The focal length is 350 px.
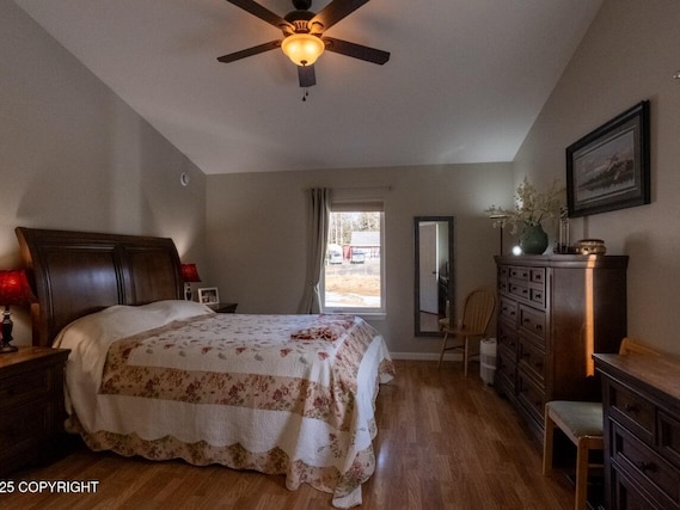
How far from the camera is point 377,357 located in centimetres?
305

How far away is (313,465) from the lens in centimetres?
202

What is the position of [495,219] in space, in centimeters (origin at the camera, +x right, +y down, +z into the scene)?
(188, -43, 415)

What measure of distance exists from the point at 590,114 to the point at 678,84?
2.73ft

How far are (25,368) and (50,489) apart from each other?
0.70m

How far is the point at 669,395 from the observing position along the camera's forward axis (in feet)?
3.44

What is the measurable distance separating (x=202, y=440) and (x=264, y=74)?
2778 mm

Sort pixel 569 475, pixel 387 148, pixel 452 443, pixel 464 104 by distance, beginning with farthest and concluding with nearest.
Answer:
1. pixel 387 148
2. pixel 464 104
3. pixel 452 443
4. pixel 569 475

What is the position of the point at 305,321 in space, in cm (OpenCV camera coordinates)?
(-31, 61, 319)

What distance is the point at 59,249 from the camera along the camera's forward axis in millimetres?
2754

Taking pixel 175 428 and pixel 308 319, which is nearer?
pixel 175 428

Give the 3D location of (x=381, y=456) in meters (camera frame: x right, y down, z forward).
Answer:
(0.28, 1.32, 2.28)

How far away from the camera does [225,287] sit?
4879mm

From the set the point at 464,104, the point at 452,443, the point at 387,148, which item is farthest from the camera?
the point at 387,148

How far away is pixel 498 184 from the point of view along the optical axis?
4.25 metres

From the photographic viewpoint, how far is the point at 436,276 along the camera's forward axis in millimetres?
4371

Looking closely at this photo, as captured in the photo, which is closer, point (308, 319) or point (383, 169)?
point (308, 319)

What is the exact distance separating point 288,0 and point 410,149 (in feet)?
7.13

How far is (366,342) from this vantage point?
3.02 metres

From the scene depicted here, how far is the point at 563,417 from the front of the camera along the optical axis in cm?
188

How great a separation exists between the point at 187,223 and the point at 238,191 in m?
0.80

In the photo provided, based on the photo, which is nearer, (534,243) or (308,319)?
(534,243)

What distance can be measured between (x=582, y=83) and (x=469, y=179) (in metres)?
1.78
